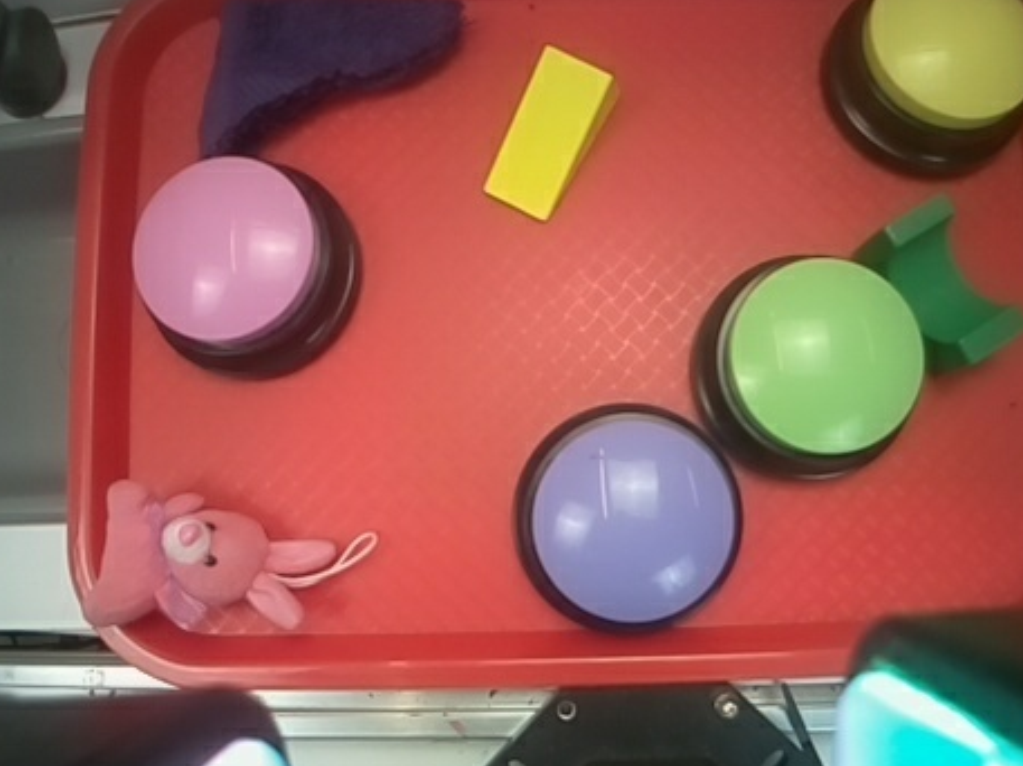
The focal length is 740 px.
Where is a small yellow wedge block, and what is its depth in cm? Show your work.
Pixel: (567, 99)
Opposite edges: (513, 207), (585, 62)
Apparent size = √((585 − 513)² + (207 − 62)²) = 162 px
Actual size ≈ 6.2 cm
Distance = focal length × actual size / apparent size = 740 × 6.2 / 162 = 28.3 cm
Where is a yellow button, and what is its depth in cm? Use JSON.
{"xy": [952, 39], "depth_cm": 26.7}
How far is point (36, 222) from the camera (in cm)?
30.8
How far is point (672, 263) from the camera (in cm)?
30.0
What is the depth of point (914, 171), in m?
0.298
